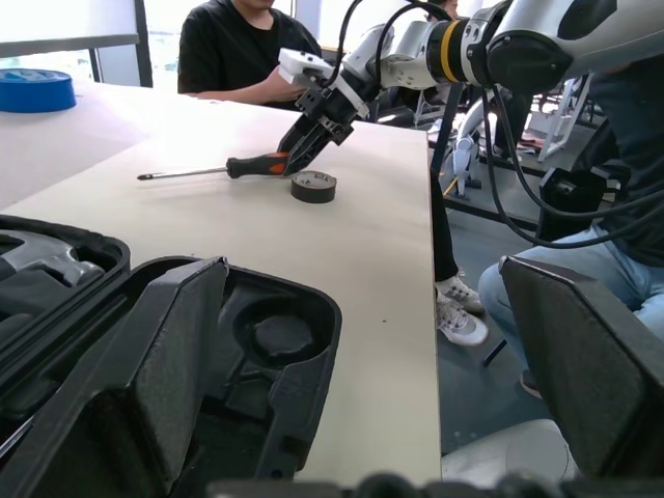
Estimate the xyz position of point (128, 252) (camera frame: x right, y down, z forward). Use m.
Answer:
(-0.138, 0.000, 0.281)

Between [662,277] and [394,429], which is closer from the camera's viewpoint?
[394,429]

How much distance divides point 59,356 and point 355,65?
406 millimetres

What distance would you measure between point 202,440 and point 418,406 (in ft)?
0.385

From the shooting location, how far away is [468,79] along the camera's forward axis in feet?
1.291

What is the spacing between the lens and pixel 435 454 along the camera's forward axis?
8.20 inches

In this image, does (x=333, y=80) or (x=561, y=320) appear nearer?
(x=561, y=320)

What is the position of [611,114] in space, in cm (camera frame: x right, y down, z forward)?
(50.4, -24.7, 72.4)

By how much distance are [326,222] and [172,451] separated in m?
0.350

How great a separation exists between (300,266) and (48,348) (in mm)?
182

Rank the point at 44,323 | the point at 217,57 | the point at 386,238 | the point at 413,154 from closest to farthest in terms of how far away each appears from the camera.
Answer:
the point at 44,323, the point at 386,238, the point at 413,154, the point at 217,57

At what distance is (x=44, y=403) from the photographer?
0.186 meters

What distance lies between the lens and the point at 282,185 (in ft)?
1.555

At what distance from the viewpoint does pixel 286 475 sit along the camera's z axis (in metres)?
0.160

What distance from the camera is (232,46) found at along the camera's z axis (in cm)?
107.6

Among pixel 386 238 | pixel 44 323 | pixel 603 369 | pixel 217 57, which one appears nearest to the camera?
pixel 603 369

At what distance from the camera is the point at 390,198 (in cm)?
47.2

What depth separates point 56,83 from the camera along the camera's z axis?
636mm

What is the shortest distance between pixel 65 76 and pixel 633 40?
0.766 metres

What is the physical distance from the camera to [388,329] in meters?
0.284

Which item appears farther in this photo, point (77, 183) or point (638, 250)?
point (638, 250)

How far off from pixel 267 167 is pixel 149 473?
0.435 m

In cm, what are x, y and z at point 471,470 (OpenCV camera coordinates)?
(13.7, 21.3, 39.6)
